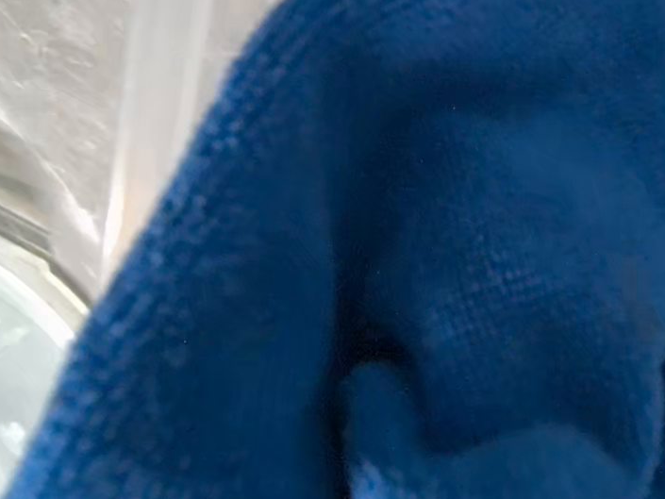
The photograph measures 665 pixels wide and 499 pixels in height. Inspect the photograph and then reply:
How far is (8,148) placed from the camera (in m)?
0.217

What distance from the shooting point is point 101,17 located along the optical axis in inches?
6.96

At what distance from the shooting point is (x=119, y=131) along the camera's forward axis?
0.188 metres

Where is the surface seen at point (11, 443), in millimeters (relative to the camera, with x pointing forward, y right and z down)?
(277, -115, 66)

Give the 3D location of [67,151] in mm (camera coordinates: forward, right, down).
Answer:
(203, -74, -28)

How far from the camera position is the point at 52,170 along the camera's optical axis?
0.687 ft

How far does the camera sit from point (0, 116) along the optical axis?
213 millimetres

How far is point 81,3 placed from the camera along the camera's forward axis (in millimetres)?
179

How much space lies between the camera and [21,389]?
26.0 cm

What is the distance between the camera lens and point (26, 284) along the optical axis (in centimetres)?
22.7

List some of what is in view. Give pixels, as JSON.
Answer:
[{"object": "cloth", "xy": [465, 224]}]
